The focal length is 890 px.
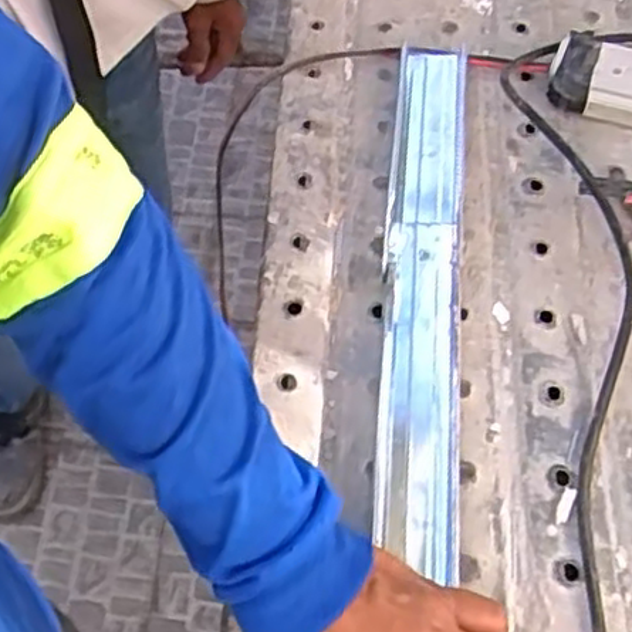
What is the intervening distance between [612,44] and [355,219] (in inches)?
9.27

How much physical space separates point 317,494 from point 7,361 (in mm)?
752

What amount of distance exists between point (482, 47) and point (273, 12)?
1.36m

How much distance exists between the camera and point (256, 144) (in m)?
1.75

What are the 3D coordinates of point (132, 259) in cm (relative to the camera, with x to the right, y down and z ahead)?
(-7.6, -2.4, 36.3)

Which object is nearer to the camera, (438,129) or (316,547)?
(316,547)

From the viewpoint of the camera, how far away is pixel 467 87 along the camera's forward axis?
0.64m

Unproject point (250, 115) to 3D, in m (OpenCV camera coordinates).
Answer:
(-0.134, -0.411, 1.778)

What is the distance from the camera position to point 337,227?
591mm

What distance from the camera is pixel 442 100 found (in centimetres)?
62.6

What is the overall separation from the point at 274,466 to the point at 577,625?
18.2 cm

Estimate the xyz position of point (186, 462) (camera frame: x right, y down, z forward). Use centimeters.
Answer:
(-5.5, 6.1, 38.3)

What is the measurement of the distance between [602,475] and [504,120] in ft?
0.85

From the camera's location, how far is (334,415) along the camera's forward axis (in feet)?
1.75

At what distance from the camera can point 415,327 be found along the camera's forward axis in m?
0.55

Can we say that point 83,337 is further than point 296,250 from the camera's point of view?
No

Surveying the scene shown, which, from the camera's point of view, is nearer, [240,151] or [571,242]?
[571,242]

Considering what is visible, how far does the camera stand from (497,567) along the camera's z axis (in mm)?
486

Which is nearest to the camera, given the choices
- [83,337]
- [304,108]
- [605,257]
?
[83,337]

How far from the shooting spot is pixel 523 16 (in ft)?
2.20

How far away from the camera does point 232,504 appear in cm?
38.7

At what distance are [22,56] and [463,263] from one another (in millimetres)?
324

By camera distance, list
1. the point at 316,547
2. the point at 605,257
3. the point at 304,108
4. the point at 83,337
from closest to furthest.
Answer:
1. the point at 83,337
2. the point at 316,547
3. the point at 605,257
4. the point at 304,108
